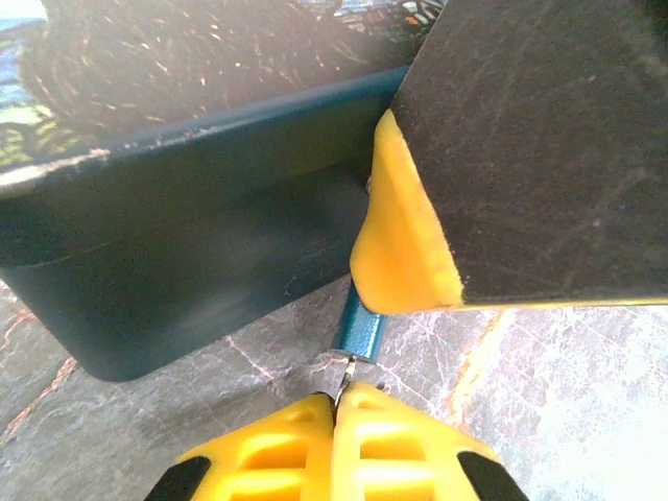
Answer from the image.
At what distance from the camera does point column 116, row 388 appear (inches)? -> 4.0 in
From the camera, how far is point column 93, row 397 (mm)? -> 100 mm
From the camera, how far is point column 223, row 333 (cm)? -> 11.2 cm
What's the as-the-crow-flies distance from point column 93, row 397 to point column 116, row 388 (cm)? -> 0.5 cm
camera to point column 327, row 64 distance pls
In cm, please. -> 6.1 cm
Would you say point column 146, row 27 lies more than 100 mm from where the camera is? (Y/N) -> N
